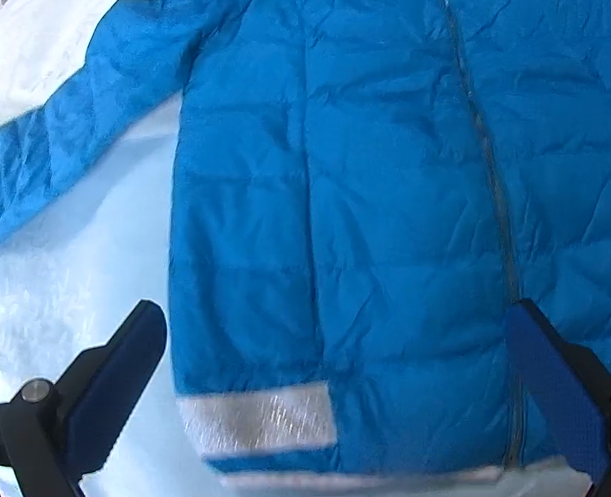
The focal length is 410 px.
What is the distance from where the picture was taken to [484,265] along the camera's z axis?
0.823ft

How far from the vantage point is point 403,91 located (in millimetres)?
286

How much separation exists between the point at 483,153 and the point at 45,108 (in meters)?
0.43

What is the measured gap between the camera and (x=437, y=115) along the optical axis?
27.8 cm

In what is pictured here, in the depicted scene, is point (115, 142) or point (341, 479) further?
point (115, 142)

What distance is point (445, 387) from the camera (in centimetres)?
24.2

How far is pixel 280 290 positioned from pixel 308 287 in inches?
0.72

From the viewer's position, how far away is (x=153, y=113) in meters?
0.34

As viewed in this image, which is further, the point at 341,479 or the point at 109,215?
the point at 109,215

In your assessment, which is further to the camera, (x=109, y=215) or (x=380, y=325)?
(x=109, y=215)

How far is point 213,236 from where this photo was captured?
282 millimetres

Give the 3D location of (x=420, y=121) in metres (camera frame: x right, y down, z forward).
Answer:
(0.082, -0.090, 0.279)

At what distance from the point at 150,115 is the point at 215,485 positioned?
0.31 meters

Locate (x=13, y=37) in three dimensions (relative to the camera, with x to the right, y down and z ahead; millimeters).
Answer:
(-429, -279, 423)

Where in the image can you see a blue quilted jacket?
(402, 153)

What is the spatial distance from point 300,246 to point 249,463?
152 millimetres

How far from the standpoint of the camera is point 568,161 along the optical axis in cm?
25.2

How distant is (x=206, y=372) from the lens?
0.26 metres
